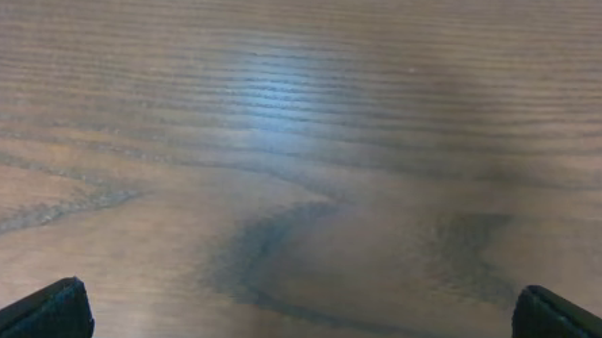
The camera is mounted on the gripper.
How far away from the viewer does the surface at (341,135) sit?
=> About 203 mm.
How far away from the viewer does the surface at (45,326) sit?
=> About 80 mm.
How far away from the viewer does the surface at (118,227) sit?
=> About 179 mm.
